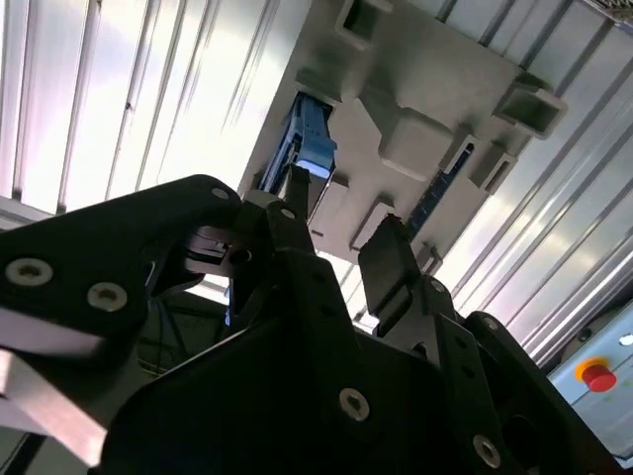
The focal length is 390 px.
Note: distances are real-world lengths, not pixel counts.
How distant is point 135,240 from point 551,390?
4.08 inches

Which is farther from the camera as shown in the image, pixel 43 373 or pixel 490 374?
pixel 490 374

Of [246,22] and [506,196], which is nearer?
[246,22]

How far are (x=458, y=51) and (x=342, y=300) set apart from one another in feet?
0.944

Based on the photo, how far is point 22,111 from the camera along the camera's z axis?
1.075 feet

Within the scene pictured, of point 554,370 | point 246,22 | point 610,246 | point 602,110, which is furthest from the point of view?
point 554,370

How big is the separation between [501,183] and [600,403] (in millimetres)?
332

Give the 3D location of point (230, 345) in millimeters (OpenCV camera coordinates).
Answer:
(-16, 21, 74)

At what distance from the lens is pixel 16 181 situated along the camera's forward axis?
0.359 m

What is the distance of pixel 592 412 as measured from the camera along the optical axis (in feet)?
1.545

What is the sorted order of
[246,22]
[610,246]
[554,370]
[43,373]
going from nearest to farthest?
[43,373]
[246,22]
[610,246]
[554,370]

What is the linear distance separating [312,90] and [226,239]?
0.205 meters

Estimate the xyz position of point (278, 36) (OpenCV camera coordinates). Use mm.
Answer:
(-28, -154, 302)

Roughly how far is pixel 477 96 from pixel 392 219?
22.5 cm

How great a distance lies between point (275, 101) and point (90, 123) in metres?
0.161

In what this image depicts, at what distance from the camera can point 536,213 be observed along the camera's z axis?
379mm

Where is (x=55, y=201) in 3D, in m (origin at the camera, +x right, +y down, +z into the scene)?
(-0.244, -0.032, 0.366)

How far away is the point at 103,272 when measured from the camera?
68mm

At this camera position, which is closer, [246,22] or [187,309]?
[246,22]

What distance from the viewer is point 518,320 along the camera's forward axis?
44.4 centimetres

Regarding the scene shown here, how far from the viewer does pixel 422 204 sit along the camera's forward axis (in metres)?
0.354

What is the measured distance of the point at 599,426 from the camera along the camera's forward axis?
1.593 feet

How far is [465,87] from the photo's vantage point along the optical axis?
0.315m
